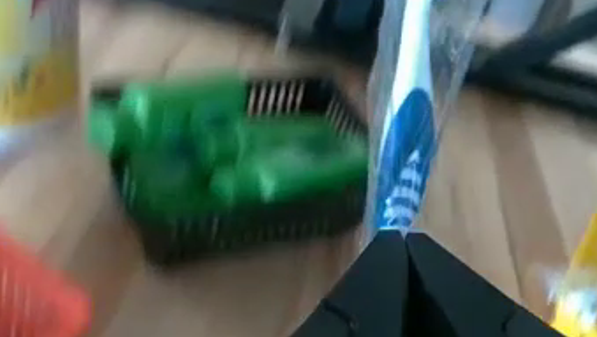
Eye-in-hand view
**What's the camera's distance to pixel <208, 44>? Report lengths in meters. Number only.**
0.495

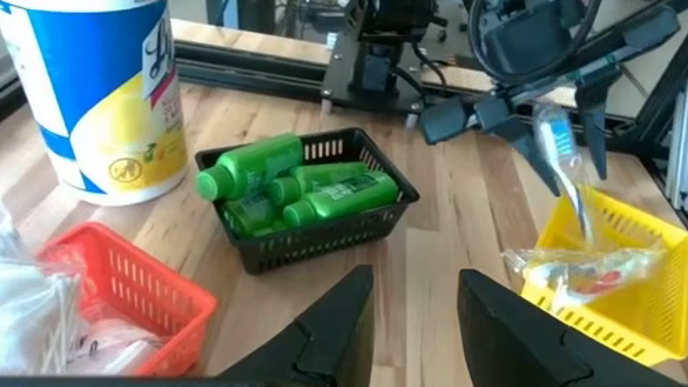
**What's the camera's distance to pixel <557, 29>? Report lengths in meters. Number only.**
0.272

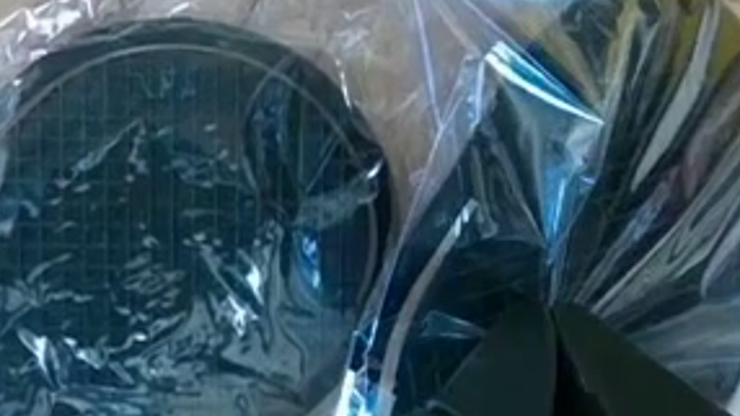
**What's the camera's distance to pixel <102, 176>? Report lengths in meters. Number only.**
0.141

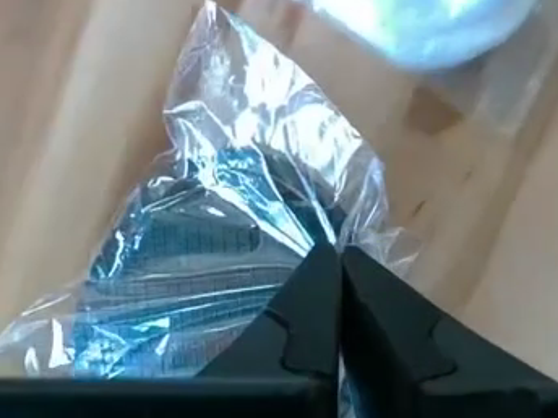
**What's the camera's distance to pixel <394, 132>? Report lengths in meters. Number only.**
0.153

